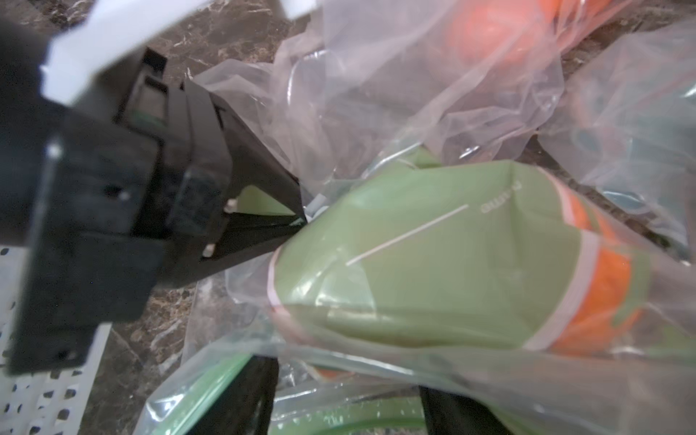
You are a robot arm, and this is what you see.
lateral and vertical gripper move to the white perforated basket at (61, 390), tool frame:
172 millimetres left, then 64 millimetres down
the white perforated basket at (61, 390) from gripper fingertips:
185 millimetres
